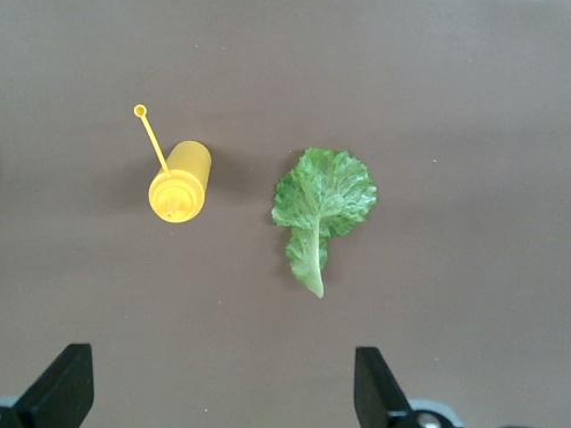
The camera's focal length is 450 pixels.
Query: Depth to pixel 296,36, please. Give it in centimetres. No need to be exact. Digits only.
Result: 47
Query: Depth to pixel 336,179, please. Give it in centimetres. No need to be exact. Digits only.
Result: 52
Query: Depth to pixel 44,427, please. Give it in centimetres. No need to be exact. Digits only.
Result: 12
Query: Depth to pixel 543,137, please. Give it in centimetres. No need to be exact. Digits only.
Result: 54
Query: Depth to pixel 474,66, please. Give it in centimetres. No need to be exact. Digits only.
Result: 51
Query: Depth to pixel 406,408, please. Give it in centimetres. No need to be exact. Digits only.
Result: 12
